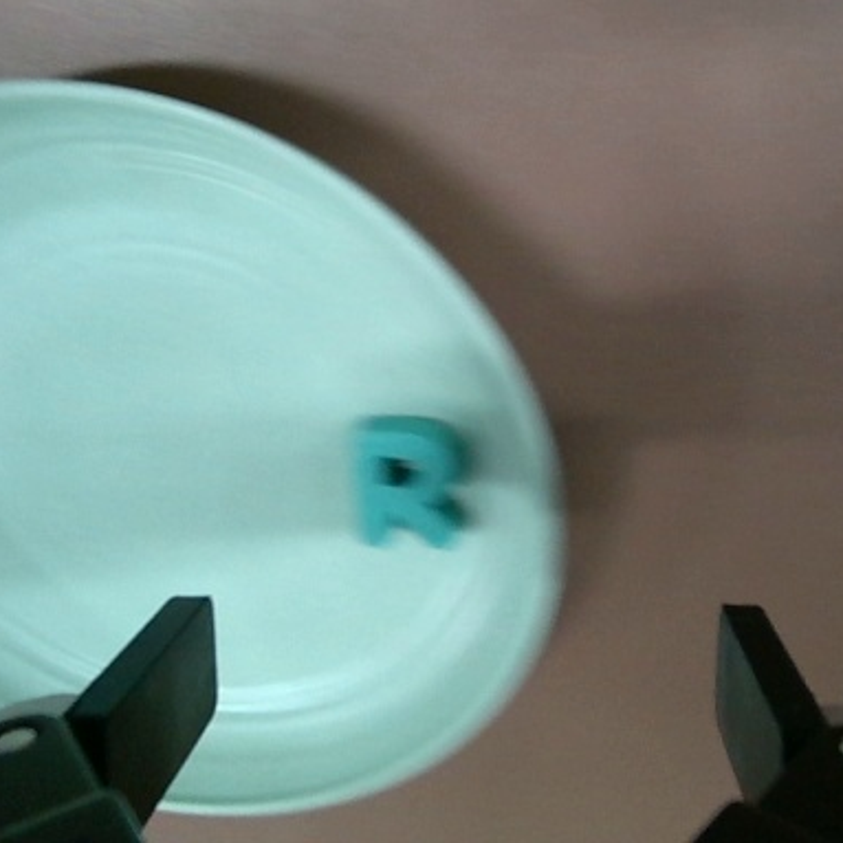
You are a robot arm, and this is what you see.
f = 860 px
Prompt: Figure out the distance from the fingertips to the mint green plate at (9, 359). Answer in centimeters. No need to be exact.
Response: 14

